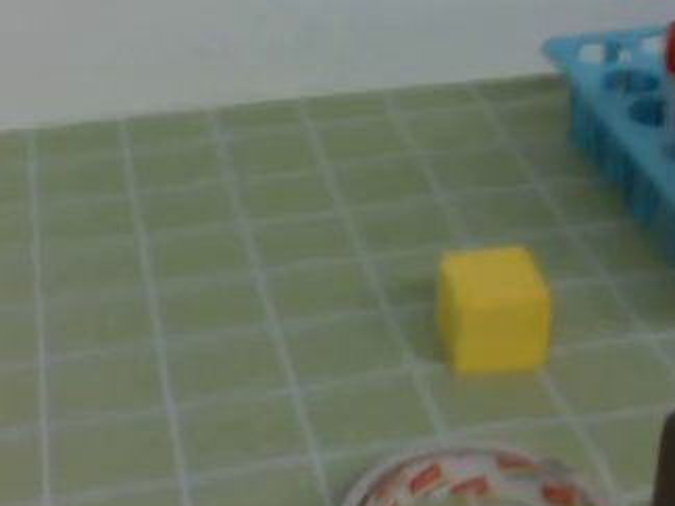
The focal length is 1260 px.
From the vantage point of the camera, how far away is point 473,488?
473 millimetres

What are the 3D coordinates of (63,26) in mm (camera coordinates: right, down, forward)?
(-150, -124, 682)

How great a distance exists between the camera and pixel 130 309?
0.57 metres

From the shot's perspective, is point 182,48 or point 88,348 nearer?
point 88,348

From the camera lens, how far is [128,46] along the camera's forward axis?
69.6 cm

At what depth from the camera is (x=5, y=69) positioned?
2.268 feet

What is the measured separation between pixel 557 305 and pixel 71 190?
0.852 feet

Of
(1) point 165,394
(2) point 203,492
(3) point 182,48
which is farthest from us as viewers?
(3) point 182,48

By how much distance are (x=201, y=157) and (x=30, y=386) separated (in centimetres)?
19.9

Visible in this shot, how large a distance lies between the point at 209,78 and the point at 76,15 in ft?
0.28

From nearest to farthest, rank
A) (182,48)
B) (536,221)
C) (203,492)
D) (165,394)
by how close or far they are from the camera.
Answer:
(203,492), (165,394), (536,221), (182,48)

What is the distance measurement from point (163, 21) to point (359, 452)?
0.30m

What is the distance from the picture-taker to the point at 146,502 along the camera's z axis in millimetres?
472

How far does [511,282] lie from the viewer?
0.52m

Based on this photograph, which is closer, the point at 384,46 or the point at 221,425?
the point at 221,425

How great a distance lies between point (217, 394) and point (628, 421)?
16.3cm

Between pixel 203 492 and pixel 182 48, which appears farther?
pixel 182 48

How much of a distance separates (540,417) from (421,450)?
0.06m

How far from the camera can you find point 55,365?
0.54 meters

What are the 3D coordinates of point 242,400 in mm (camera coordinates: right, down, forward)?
(-39, 60, 521)

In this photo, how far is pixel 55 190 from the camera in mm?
662

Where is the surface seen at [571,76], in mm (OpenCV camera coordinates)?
(118, -90, 644)

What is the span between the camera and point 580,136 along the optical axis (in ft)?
2.25
